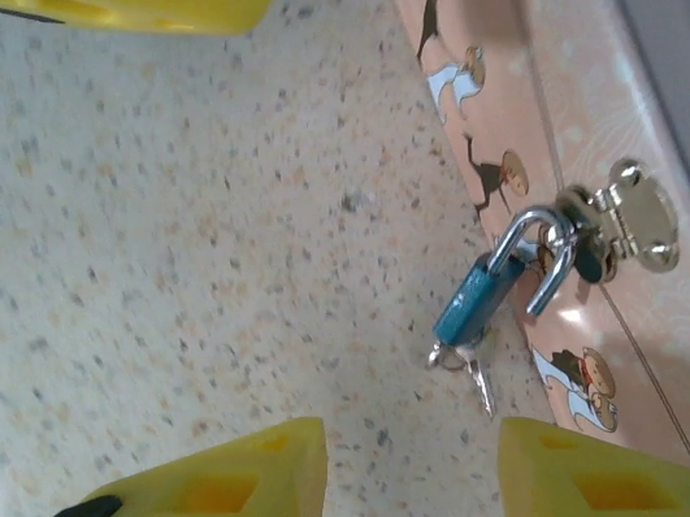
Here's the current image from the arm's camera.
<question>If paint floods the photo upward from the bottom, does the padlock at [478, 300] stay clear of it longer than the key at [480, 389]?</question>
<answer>yes</answer>
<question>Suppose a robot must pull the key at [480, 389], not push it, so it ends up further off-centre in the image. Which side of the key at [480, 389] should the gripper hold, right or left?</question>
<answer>right</answer>
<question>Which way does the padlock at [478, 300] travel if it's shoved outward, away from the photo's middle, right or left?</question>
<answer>right</answer>
